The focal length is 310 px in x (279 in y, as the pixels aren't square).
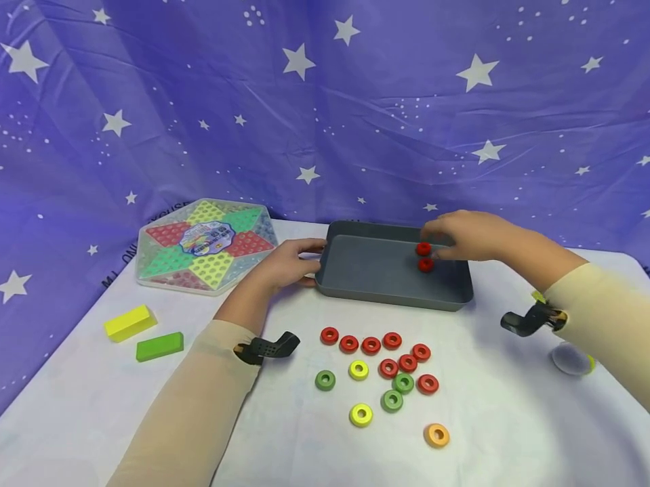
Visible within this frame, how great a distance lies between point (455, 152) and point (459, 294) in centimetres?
26.7

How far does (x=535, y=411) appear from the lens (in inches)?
16.00

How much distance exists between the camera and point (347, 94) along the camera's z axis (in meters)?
0.43

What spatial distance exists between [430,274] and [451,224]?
16.7 centimetres

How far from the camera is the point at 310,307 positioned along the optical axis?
0.53 m

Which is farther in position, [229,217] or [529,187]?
[229,217]

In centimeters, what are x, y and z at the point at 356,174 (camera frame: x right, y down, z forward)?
(5.8, -13.8, 55.8)

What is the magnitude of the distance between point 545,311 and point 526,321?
3.4cm

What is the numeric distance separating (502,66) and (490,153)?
0.14 metres

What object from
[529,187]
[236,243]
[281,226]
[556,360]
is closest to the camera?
[556,360]

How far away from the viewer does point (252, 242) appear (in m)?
0.63

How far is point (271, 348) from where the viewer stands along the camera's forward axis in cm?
41.5

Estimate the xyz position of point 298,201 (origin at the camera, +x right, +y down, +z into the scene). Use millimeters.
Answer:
(-54, -98, 651)

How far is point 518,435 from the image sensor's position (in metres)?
0.39

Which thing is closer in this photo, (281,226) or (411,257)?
(411,257)

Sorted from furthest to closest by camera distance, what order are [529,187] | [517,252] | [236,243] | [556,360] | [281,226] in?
[281,226] > [236,243] > [529,187] > [556,360] > [517,252]

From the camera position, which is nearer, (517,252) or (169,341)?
(517,252)

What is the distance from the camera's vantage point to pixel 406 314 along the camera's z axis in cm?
51.4

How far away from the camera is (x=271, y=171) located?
0.60 m

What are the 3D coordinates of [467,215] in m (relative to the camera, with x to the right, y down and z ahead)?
(0.205, -0.045, 0.434)

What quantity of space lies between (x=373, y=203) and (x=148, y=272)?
44.1cm

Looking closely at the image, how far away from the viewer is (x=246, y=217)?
70.9cm

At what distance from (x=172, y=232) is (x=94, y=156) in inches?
7.62
